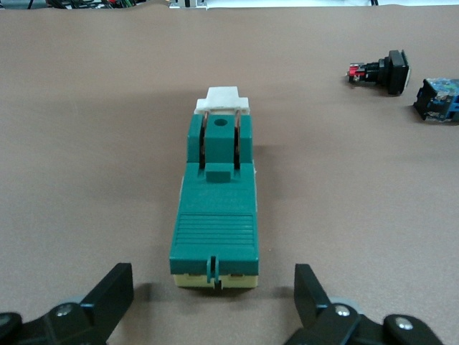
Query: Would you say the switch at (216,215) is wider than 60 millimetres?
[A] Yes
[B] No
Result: B
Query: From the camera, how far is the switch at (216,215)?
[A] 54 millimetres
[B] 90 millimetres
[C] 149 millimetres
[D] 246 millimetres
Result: C
